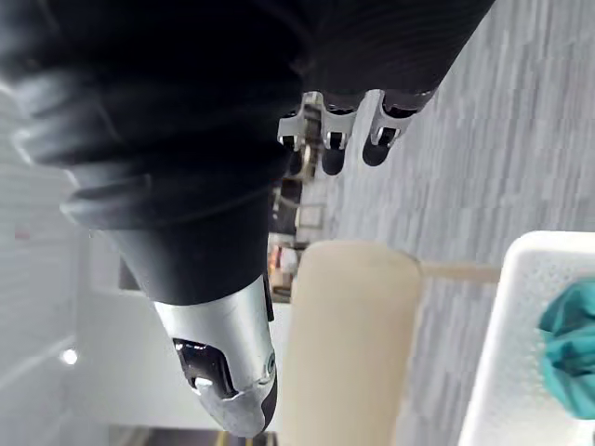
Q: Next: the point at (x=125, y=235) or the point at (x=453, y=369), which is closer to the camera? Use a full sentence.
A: Looking at the point at (x=125, y=235) and the point at (x=453, y=369), what sits nearer the lens is the point at (x=125, y=235).
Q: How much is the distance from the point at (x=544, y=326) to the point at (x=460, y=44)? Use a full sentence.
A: Measured in 3D, the distance from the point at (x=544, y=326) to the point at (x=460, y=44) is 12.4 in.
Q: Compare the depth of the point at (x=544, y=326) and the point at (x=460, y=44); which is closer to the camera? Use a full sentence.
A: Weighing the point at (x=544, y=326) against the point at (x=460, y=44) for camera distance, the nearer is the point at (x=460, y=44).
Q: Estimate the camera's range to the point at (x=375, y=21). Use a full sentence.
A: The estimated depth of the point at (x=375, y=21) from the camera is 2.5 in.
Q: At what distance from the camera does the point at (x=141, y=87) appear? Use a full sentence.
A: The point at (x=141, y=87) lies at roughly 1.8 in from the camera.
